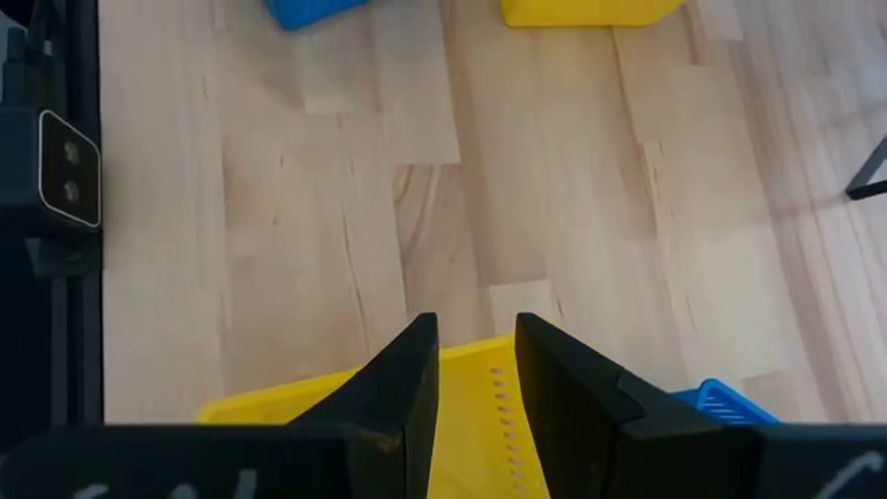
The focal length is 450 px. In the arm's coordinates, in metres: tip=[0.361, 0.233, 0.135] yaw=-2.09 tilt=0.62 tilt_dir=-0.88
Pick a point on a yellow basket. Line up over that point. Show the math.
Yellow basket: pixel (484, 408)
Spot straight below the gripper: (395, 340)
Error right in the image ≈ 0.051 m
Error up in the image ≈ -0.037 m
Image right, in the arm's axes = (cos(yaw), sin(yaw)) = (cos(-2.09), sin(-2.09)) = (-0.496, -0.868)
Image up, in the arm's axes = (-sin(yaw), cos(yaw)) = (0.868, -0.496)
Move = error right * image right + error up * image up = 0.051 * (-0.496, -0.868) + (-0.037) * (0.868, -0.496) = (-0.057, -0.026) m
Target = tip + move = (0.361, 0.233) + (-0.057, -0.026) = (0.304, 0.207) m
Distance to move = sqrt((-0.057)^2 + (-0.026)^2) = 0.063 m
Lined up to begin with (within 0.02 m)? 0.063 >= 0.02, so no
